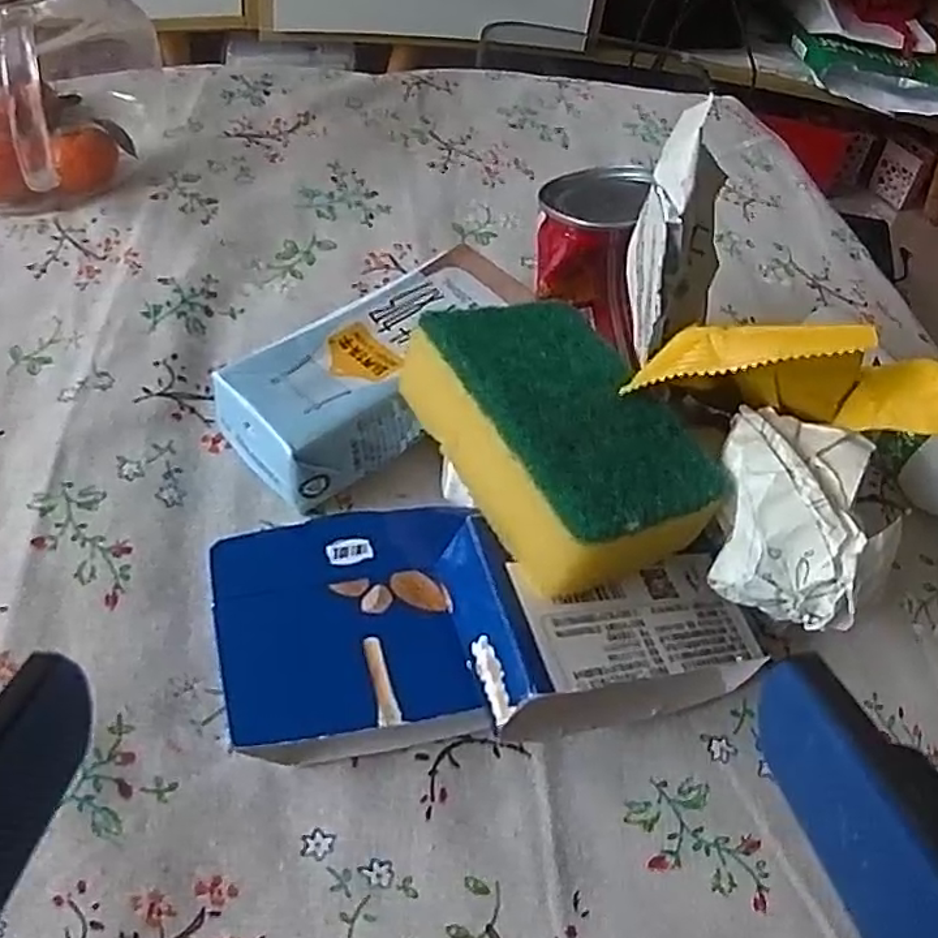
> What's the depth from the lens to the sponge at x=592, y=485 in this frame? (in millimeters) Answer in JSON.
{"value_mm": 194}
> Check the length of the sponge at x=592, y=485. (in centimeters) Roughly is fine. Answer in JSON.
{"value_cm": 9}
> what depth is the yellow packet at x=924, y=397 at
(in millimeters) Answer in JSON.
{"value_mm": 189}
